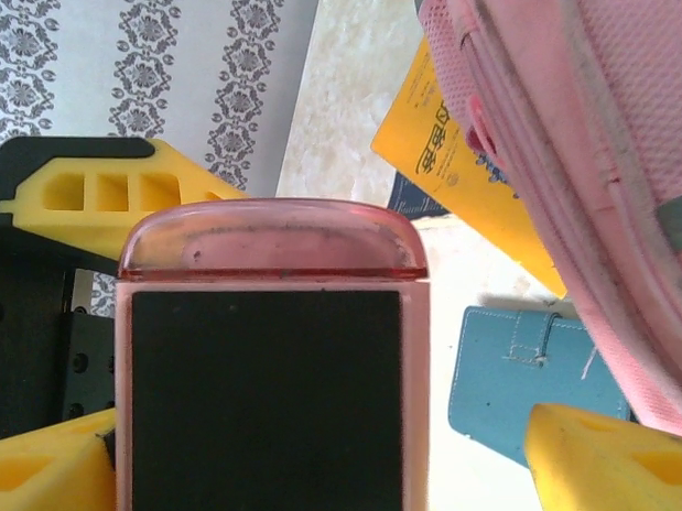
Straight-line distance, the teal book at <516, 368> to the yellow book at <450, 159>: 134 mm.
Straight-line distance, the surface at <148, 131> to the backpack at <604, 126>: 639 mm.
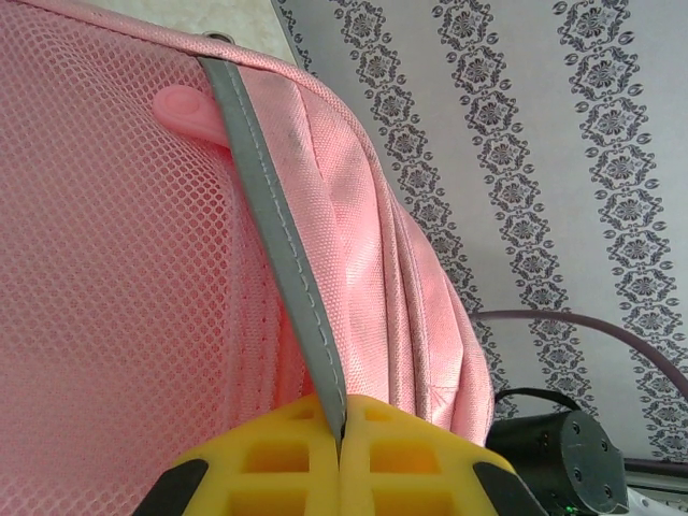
Straight-line distance, the surface at <552, 276> to the grey strap at <282, 270>: 665 mm.
Straight-line distance, the surface at <262, 40> to the surface at <399, 180>: 294 mm.
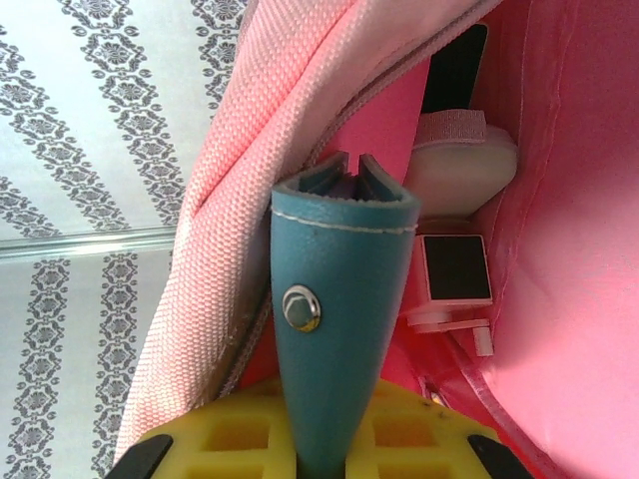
Straight-line distance, the surface at <104, 358> to the surface at <239, 203>: 820 mm.
Straight-line distance, the teal book at <334, 330> to the surface at <232, 190>: 33 mm.
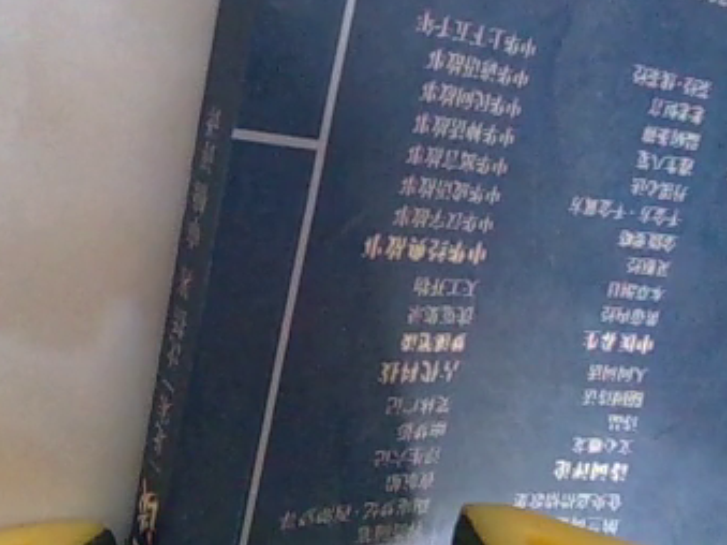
Straight-line distance, the surface at <674, 196> to the book at <560, 252>: 17 mm.
Straight-line distance, the surface at <224, 316> to the surface at <301, 183>: 15 mm.
